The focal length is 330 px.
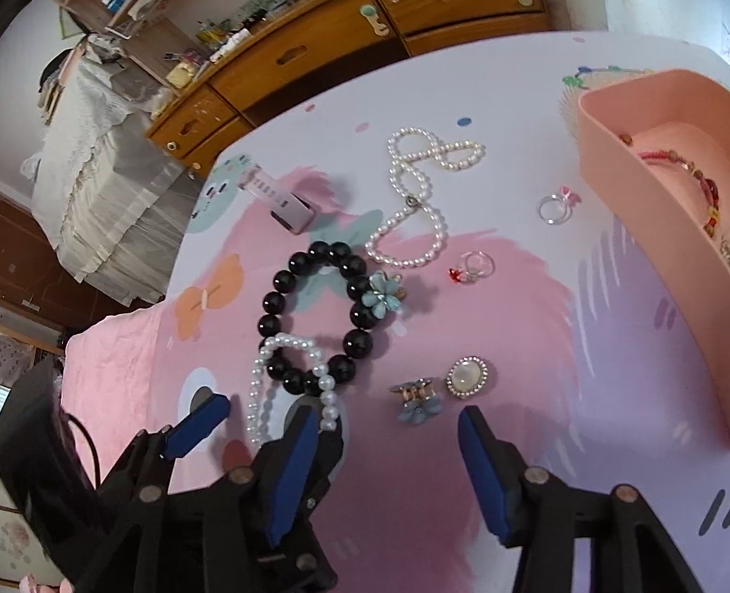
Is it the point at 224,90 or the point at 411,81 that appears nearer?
the point at 411,81

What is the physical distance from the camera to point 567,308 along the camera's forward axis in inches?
4.83

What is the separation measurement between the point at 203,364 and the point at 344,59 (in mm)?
741

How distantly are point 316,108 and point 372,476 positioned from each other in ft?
1.122

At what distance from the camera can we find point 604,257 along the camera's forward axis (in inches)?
4.77

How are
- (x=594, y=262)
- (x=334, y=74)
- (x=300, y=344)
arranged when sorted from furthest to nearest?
(x=334, y=74) → (x=300, y=344) → (x=594, y=262)

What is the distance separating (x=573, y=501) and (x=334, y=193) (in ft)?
0.742

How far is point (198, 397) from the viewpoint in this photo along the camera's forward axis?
0.739 ft

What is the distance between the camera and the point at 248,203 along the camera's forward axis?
0.289 m

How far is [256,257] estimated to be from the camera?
9.69 inches

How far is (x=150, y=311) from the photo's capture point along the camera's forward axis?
2.061ft

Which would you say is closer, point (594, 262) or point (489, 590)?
point (489, 590)

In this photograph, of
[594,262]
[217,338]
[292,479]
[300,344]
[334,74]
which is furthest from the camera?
[334,74]

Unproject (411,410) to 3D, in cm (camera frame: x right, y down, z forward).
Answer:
(1.9, 4.8, 13.1)

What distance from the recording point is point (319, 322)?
0.188 meters

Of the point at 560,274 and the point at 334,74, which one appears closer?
the point at 560,274

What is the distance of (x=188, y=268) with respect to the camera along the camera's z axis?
309 mm

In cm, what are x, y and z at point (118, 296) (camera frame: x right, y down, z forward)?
(-174.9, -5.1, 180.2)

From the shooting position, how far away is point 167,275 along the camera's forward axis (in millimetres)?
1453

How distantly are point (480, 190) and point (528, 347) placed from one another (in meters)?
0.093

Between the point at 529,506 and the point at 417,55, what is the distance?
820 mm

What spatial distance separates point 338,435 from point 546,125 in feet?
0.728

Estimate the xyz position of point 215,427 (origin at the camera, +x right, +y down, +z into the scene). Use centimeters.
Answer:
(-10.3, 8.5, 18.9)
